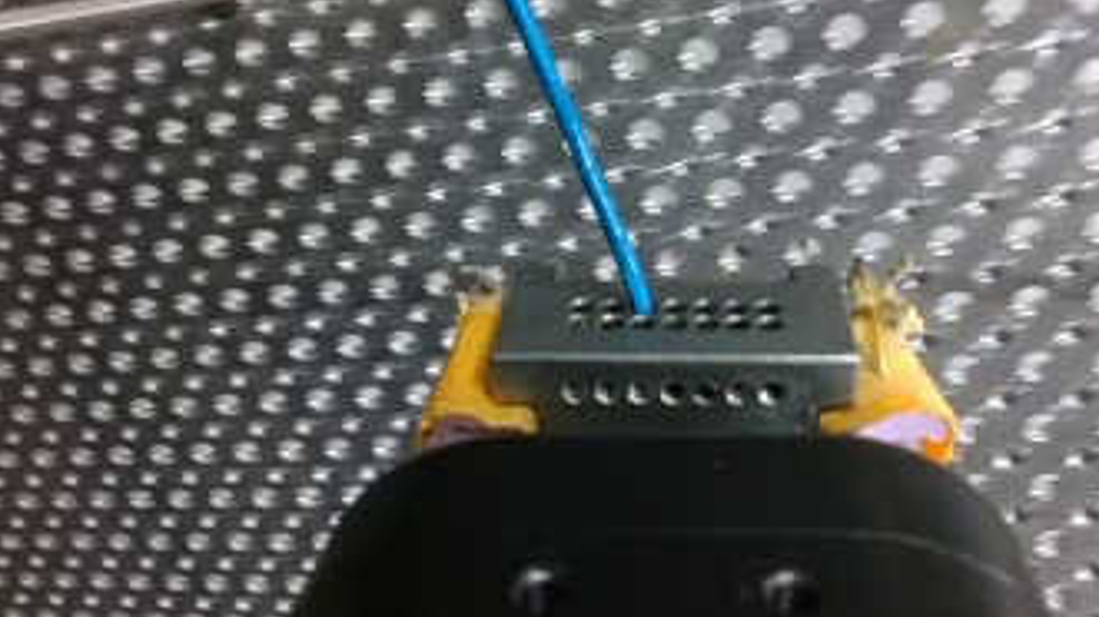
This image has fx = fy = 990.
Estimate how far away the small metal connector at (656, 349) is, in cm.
12.1
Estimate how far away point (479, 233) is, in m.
0.312
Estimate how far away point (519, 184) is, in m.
0.302
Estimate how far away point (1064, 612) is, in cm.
31.0
